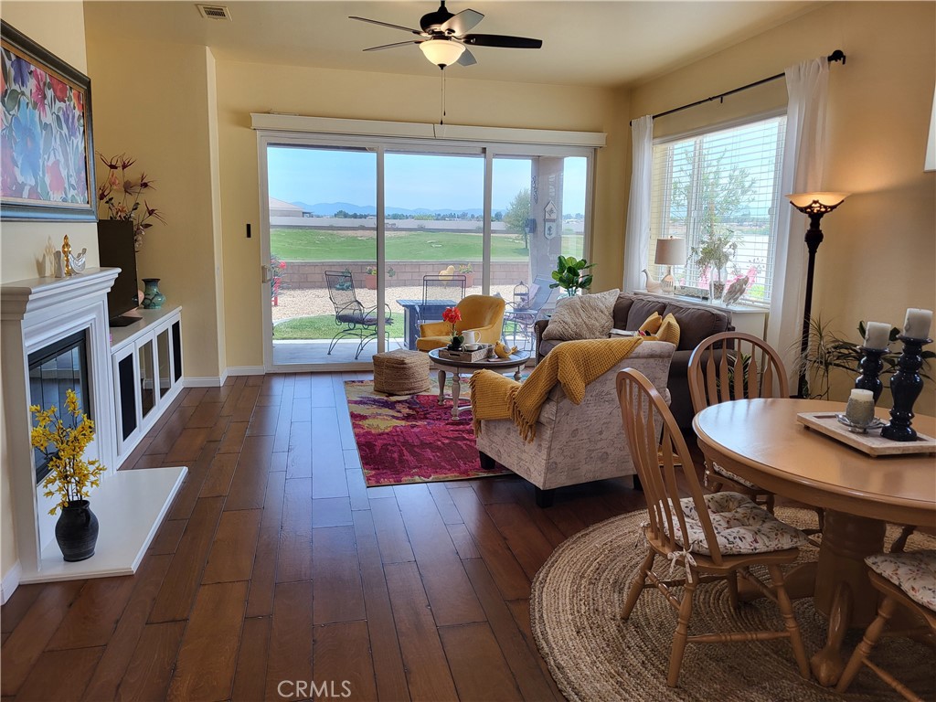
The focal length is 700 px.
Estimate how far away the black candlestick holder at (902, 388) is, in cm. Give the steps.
Opposite edges: (910, 337), (899, 441)
Real size ≈ 38.6 cm
Size in pixels = √((910 - 899)² + (441 - 337)²) = 105 px
Depth = focal length × real size / size in pixels = 700 × 38.6 / 105 = 257.3 cm
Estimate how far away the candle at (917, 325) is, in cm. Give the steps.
Opposite edges: (920, 308), (915, 339)
Real size ≈ 11.3 cm
Size in pixels = √((920 - 915)² + (339 - 308)²) = 31 px
Depth = focal length × real size / size in pixels = 700 × 11.3 / 31 = 255.2 cm
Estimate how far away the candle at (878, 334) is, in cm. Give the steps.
Opposite edges: (880, 322), (875, 350)
Real size ≈ 11.2 cm
Size in pixels = √((880 - 875)² + (350 - 322)²) = 28 px
Depth = focal length × real size / size in pixels = 700 × 11.2 / 28 = 280.0 cm
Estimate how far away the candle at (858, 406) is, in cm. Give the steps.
Opposite edges: (860, 388), (860, 428)
Real size ≈ 14.2 cm
Size in pixels = 428 - 388 = 40 px
Depth = focal length × real size / size in pixels = 700 × 14.2 / 40 = 248.5 cm
